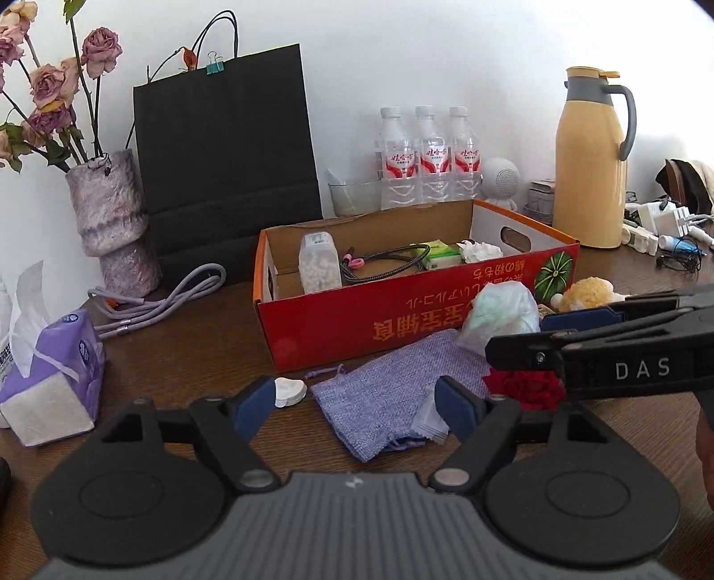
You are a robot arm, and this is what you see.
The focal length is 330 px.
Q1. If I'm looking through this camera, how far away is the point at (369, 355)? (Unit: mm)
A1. Looks like 289 millimetres.

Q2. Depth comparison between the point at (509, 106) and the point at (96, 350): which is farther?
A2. The farther one is the point at (509, 106).

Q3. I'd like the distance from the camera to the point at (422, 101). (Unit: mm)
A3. 515 millimetres.

